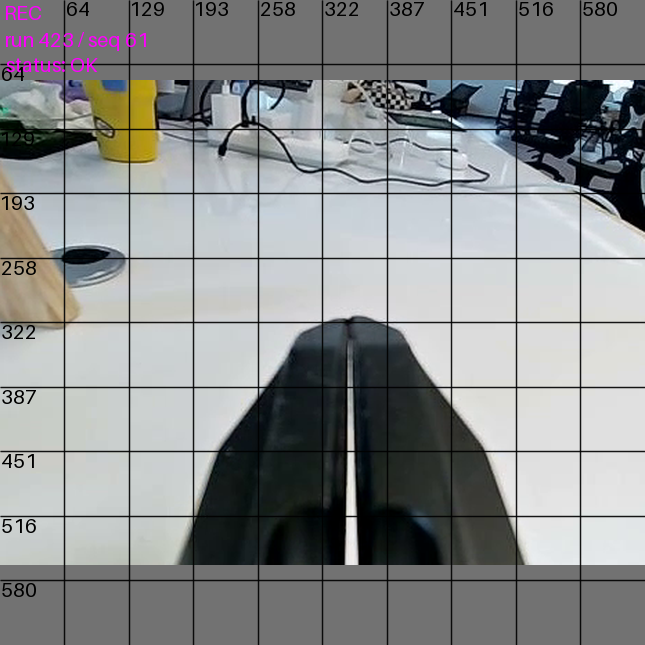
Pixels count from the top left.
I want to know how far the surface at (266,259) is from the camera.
around 33.3 cm
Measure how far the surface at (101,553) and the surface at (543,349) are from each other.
around 24.6 cm
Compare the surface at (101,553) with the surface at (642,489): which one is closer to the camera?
the surface at (101,553)
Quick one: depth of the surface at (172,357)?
around 22.0 cm
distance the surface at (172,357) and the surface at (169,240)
around 16.0 cm
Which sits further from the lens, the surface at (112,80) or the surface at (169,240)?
the surface at (112,80)
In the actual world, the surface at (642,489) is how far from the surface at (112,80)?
around 58.9 cm
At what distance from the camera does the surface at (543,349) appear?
around 25.8 cm
